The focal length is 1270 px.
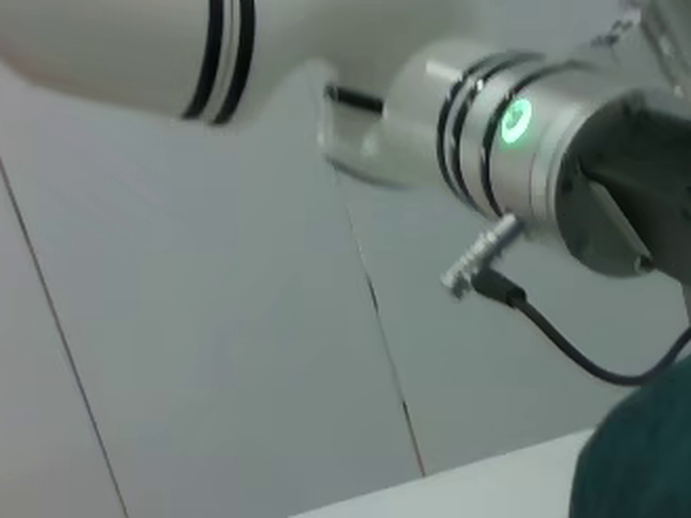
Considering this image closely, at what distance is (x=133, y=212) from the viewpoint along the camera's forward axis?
154.6 centimetres

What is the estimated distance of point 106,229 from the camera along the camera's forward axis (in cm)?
155.1

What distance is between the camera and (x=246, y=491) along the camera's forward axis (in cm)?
159.4

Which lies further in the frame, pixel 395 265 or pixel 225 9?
pixel 395 265

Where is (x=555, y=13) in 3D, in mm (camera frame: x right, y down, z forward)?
(239, -279, 1462)

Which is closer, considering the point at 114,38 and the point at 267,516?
the point at 114,38

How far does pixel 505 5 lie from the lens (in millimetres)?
1465

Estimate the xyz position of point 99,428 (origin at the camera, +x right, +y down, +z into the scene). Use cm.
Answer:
(-30.3, 21.1, 159.5)

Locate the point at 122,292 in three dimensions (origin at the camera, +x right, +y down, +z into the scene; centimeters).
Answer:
(-26.7, 4.2, 156.3)

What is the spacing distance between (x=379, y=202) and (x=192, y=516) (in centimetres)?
46.4

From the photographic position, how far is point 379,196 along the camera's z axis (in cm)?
152.0

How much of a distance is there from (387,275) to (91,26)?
1.100 m

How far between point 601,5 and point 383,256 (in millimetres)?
385

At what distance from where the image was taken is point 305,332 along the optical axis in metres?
1.556

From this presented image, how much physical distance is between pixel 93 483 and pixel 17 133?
0.436 metres

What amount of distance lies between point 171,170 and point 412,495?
85.4 centimetres

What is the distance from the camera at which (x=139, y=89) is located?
0.471 metres

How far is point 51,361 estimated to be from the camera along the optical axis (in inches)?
62.35

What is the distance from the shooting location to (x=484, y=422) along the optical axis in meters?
1.556

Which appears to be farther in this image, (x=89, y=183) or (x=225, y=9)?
(x=89, y=183)

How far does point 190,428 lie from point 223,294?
6.96 inches
